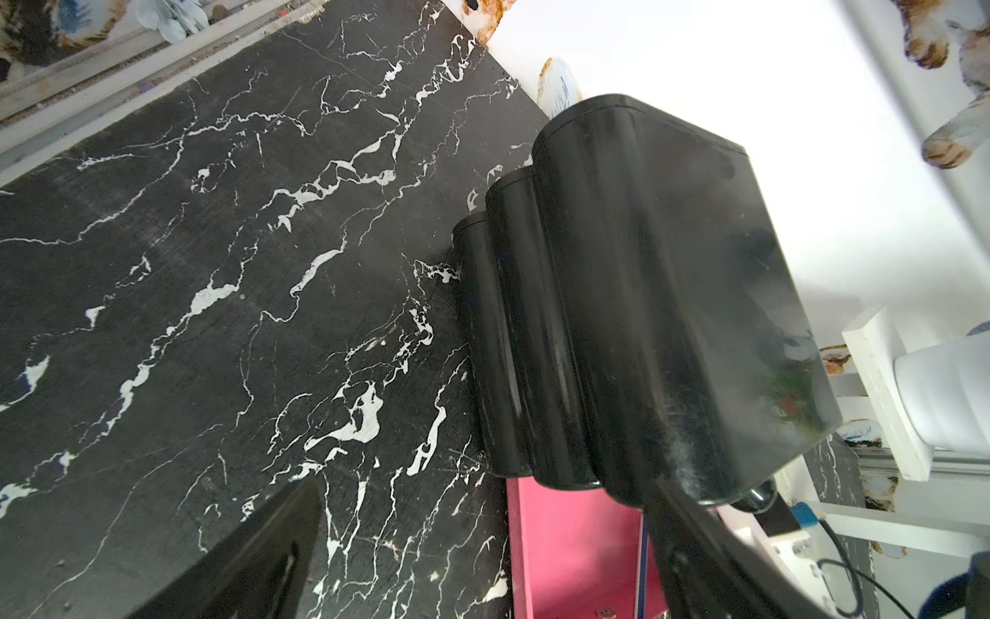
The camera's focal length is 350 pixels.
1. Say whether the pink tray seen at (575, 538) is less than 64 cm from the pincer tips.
Yes.
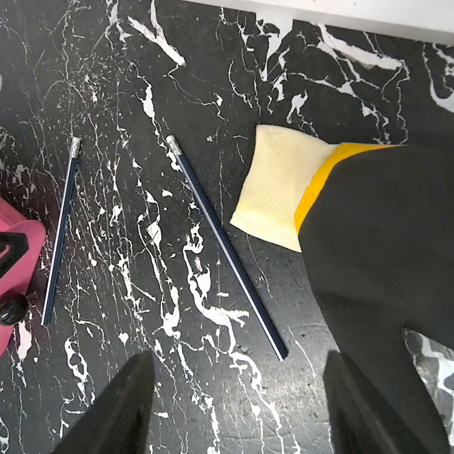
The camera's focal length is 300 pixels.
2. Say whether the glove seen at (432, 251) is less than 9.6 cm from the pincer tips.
No.
